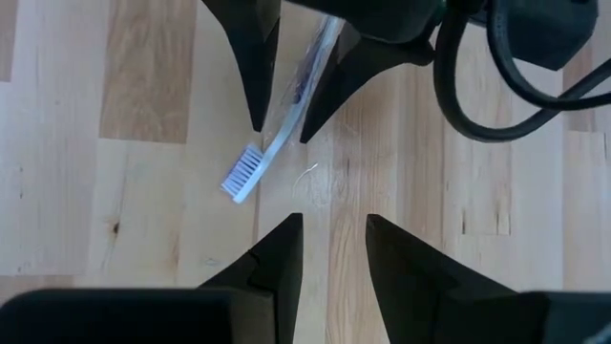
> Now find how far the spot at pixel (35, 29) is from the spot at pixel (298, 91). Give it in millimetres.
146
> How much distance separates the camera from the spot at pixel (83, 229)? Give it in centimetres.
16.6
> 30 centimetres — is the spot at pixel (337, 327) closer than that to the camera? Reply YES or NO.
YES
